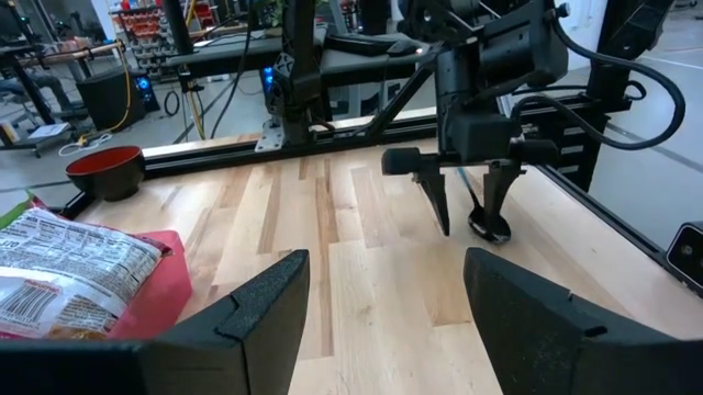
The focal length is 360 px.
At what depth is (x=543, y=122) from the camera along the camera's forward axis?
684mm

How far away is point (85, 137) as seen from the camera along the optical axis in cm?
395.4

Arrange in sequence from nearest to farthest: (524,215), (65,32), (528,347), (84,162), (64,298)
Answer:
(528,347)
(64,298)
(524,215)
(84,162)
(65,32)

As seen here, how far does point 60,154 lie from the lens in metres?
3.557

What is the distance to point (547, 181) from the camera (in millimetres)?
497

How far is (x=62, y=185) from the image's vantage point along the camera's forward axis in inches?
112.49

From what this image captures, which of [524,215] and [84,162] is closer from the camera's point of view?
[524,215]

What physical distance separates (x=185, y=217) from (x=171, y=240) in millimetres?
192

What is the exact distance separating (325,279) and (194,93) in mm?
1040

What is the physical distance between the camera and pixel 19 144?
12.239 ft

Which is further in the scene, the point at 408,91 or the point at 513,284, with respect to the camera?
the point at 408,91

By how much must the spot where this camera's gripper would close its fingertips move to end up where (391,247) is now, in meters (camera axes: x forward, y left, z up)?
(0.303, -0.032, -0.034)

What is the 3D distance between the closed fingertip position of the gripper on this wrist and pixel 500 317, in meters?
0.036

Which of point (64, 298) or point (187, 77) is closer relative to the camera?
point (64, 298)

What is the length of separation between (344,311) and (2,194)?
12.361 feet

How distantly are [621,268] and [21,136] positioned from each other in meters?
5.427

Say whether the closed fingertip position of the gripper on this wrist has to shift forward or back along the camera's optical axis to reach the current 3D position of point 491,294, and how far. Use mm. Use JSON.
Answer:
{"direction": "back", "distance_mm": 21}

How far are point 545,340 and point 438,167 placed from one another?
1.086 feet

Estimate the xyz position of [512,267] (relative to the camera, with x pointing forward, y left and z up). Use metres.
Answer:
(0.090, -0.040, -0.017)

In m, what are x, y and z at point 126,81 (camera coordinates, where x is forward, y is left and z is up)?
(4.206, 2.726, 1.431)

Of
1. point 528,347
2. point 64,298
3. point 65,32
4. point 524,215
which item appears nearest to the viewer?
point 528,347

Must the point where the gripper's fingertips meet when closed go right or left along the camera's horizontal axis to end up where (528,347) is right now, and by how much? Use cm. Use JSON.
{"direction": "right", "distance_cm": 2.6}

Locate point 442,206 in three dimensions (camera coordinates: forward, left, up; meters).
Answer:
(0.399, -0.098, -0.006)

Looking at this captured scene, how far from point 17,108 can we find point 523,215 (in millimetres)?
5915

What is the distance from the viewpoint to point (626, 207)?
5.918 feet

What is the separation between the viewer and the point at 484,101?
35.8 cm

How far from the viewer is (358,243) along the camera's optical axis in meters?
0.428
